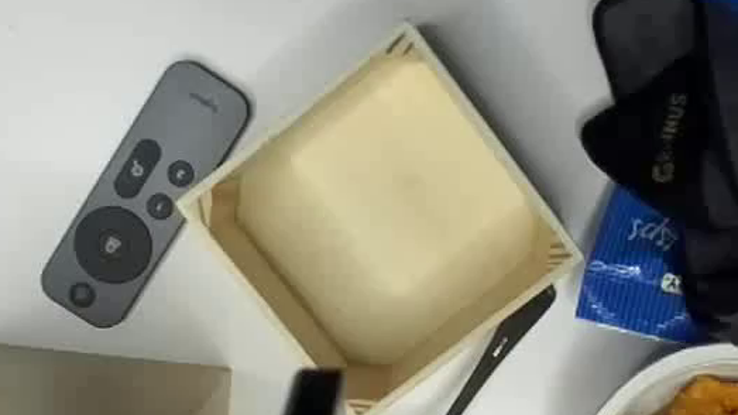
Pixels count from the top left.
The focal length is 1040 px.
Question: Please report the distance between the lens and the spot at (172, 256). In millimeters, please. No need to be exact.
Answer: Around 531 mm.

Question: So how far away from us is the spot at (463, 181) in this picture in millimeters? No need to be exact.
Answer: Around 518 mm.

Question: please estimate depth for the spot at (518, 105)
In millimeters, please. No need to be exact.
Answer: Around 513 mm.

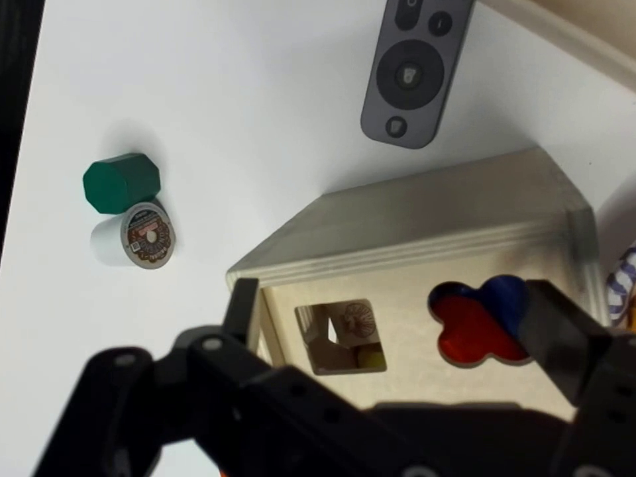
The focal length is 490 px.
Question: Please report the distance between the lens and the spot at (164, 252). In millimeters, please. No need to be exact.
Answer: Around 369 mm.

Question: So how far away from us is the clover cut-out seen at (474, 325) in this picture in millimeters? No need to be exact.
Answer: Around 272 mm.

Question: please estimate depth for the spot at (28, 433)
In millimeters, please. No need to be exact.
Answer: Around 525 mm.

